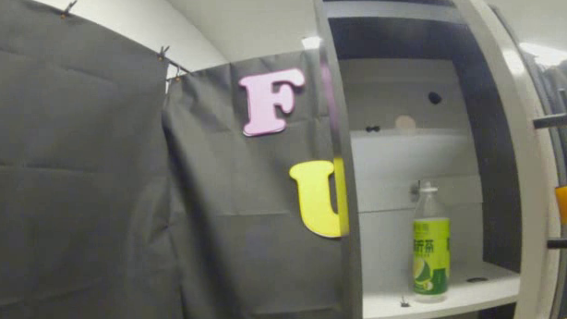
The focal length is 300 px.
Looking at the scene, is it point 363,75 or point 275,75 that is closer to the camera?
point 363,75

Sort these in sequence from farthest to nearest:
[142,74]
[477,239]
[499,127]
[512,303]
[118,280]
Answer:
[142,74] > [118,280] > [477,239] > [499,127] > [512,303]

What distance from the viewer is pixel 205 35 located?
258.5 centimetres

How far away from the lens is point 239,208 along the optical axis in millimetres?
1062

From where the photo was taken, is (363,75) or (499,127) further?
(363,75)

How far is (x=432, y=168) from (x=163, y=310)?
1.029 meters

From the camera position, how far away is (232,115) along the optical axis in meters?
1.221

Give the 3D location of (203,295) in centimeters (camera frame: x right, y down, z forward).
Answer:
(-30.6, 57.4, 97.6)

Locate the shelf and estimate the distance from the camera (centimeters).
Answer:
(468,294), 40.4 centimeters

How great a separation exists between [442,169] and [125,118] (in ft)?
3.480

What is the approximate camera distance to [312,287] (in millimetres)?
943

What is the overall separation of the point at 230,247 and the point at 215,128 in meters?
0.553

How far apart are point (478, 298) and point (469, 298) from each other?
0.059 ft

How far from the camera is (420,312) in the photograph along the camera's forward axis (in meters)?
0.370

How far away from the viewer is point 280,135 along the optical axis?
3.806 feet

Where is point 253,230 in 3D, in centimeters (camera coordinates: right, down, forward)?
(-10.8, 28.9, 103.0)

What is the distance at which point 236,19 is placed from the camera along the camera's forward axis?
7.907 feet

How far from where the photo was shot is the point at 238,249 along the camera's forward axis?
1011mm
